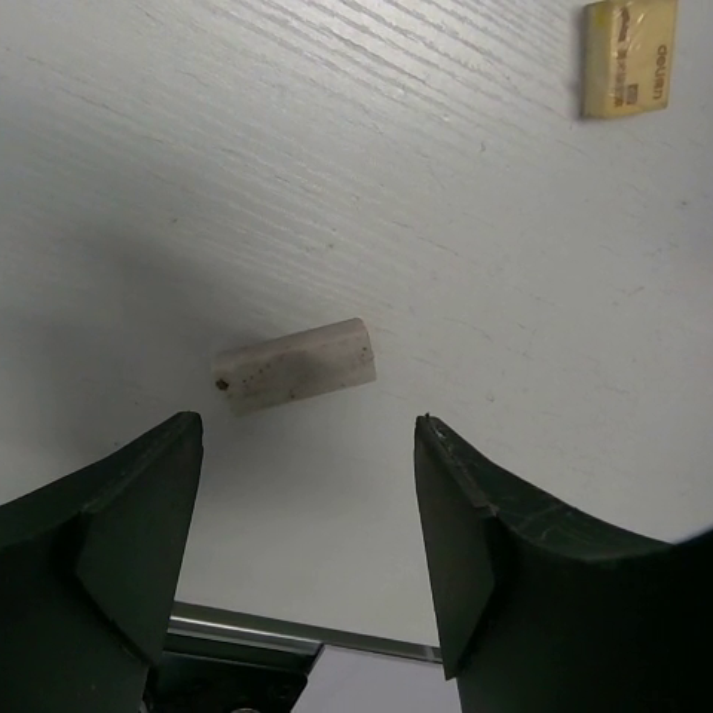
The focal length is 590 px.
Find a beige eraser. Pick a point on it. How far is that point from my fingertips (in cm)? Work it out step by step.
Where the fingertips would meet: at (304, 427), depth ≈ 14.9 cm
Beige eraser: at (629, 45), depth ≈ 16.8 cm
Ahead = object depth - fingertip depth = 16.8 - 14.9 = 1.9 cm
Right of the fingertips ≈ 9.4 cm
Down from the fingertips ≈ -10.9 cm
Straight-line distance = sqrt(ahead^2 + right^2 + down^2) = sqrt(1.9^2 + 9.4^2 + (-10.9)^2) = 14.5 cm
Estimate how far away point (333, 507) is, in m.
0.24
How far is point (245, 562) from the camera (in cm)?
24.4
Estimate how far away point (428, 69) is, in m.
0.17
